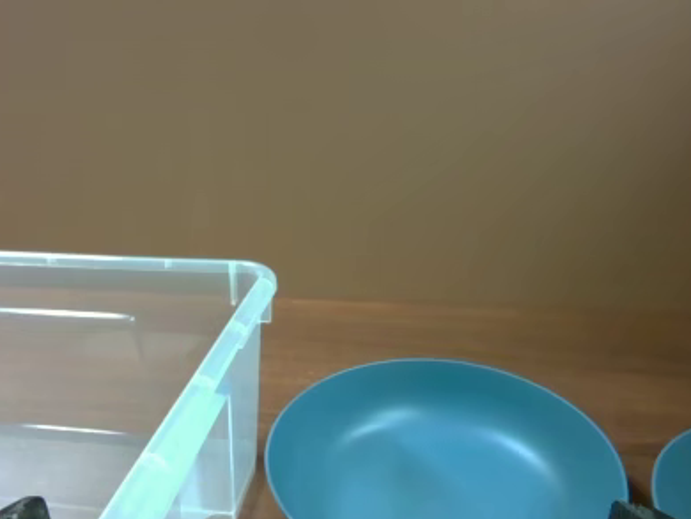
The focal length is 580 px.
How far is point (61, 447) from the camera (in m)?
0.403
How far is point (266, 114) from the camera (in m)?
0.555
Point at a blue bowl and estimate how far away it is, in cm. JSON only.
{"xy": [445, 477], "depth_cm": 37.7}
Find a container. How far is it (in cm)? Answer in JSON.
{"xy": [4, 378], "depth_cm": 40.4}
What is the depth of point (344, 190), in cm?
58.3
